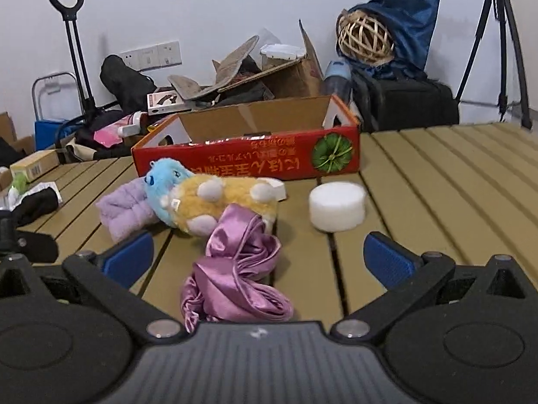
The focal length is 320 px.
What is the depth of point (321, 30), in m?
1.089
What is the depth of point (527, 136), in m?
0.467
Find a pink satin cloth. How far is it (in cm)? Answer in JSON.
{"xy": [221, 288], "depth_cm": 20.3}
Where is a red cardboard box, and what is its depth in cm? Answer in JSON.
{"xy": [291, 137], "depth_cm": 42.8}
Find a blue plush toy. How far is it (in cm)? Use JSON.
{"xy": [166, 173], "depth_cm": 34.4}
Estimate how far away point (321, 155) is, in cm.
43.6
